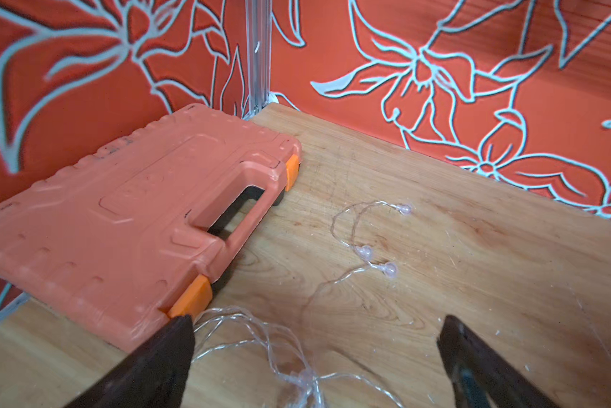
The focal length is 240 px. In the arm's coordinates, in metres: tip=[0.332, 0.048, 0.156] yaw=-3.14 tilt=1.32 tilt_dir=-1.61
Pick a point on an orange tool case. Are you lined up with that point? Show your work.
Orange tool case: pixel (101, 241)
Spot straight below the gripper: (288, 404)
Gap right in the image: about -0.164 m
Gap up in the image: about 0.083 m
Image right, in the arm's axes = (cos(yaw), sin(yaw)) = (cos(-3.14), sin(-3.14)) = (-1.000, -0.002)
Image up, in the arm's axes = (-sin(yaw), cos(yaw)) = (0.002, -1.000)
Move = gap right * image right + gap up * image up = -0.164 * (-1.000, -0.002) + 0.083 * (0.002, -1.000) = (0.164, -0.083) m
New position = tip + move = (0.332, 0.048) + (0.164, -0.083) = (0.496, -0.035) m
Length of the move = sqrt(0.164^2 + (-0.083)^2) = 0.184 m
Lined up (within 0.02 m)? 0.184 >= 0.02, so no
